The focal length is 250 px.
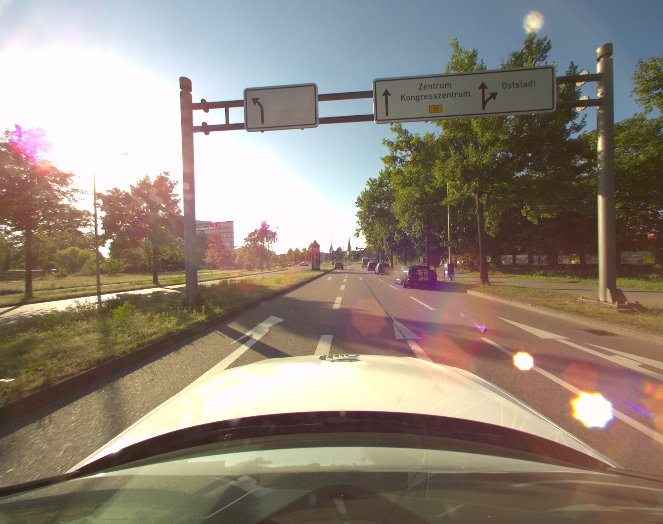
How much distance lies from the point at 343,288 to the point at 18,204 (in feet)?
58.9

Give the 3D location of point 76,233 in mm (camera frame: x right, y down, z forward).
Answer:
(-17882, -1807, 17066)

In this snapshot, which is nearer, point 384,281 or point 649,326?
point 649,326

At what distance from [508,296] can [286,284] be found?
36.9 ft

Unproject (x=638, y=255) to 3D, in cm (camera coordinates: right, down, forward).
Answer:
(1653, -26, 1356)

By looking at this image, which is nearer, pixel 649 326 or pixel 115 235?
pixel 649 326

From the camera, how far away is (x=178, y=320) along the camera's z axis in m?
5.69

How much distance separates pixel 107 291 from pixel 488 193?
86.5 ft

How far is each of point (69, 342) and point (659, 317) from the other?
12.5m

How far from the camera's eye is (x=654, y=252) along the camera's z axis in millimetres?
12969

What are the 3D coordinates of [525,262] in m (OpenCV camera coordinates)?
(15.68, 0.17, 20.51)

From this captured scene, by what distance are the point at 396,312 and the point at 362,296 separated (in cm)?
381

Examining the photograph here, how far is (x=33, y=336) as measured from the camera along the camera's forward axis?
4815mm

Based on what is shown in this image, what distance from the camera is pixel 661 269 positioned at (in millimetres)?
12106

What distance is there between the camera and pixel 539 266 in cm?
1940

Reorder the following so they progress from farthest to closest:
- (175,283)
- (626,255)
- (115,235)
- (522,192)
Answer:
(175,283)
(115,235)
(626,255)
(522,192)

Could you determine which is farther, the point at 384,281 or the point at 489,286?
the point at 384,281

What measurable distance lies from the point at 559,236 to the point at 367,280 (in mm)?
12992

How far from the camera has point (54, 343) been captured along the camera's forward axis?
4.34m

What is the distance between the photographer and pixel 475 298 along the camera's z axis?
9.99 m

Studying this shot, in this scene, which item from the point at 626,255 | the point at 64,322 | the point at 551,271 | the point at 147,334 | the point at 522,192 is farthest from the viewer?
the point at 551,271

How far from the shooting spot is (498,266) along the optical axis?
76.5 ft

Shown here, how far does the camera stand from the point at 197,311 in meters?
6.81
